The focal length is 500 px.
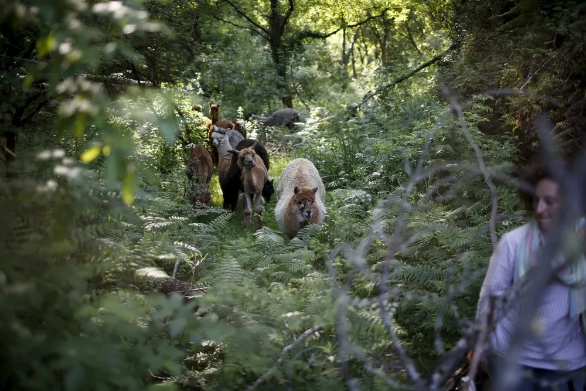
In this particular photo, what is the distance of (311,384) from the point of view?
11.7ft

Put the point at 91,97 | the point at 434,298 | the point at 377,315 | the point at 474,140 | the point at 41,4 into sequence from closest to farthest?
1. the point at 41,4
2. the point at 91,97
3. the point at 377,315
4. the point at 434,298
5. the point at 474,140

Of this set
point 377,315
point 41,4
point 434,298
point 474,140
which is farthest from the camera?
point 474,140

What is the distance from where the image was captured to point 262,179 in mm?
11367

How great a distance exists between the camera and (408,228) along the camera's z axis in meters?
6.82

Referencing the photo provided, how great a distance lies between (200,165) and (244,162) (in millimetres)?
1360

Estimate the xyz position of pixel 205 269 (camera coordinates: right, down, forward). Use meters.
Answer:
(-1.17, 1.00, 6.70)

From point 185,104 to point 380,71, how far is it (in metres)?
9.86

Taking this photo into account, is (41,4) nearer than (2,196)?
Yes

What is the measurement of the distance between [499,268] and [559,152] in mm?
3961

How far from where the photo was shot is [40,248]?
2623 mm

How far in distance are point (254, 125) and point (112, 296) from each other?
50.4 ft

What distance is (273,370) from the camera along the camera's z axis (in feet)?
11.0

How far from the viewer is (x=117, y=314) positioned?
2564 millimetres

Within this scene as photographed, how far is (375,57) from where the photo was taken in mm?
33594

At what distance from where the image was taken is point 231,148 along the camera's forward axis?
13.2m

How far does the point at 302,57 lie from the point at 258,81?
9.04ft

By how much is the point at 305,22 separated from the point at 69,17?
24.0m

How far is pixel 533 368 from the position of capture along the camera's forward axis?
3.38m

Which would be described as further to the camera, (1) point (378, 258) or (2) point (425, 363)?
(1) point (378, 258)

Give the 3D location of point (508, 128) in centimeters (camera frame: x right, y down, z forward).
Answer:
(406, -126, 938)

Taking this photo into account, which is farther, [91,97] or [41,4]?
[91,97]

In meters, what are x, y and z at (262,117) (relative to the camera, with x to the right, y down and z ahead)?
(-1.28, -3.30, 21.11)
